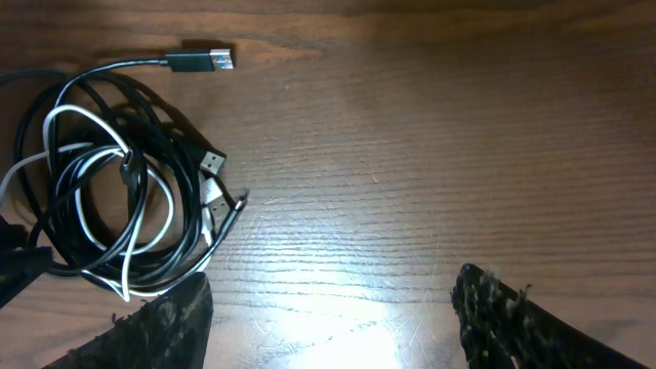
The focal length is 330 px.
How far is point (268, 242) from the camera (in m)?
0.23
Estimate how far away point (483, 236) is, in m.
0.21
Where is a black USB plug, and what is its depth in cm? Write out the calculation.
Pixel: (200, 58)
Edges: (165, 61), (232, 59)
Apparent span = √((232 - 165)² + (61 - 59)²) = 67 px
Actual span ≈ 4.3 cm
Depth = focal length × actual span / apparent span = 330 × 4.3 / 67 = 21.2 cm
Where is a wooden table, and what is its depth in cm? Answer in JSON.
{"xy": [462, 122], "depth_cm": 20.3}
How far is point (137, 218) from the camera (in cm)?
20.6
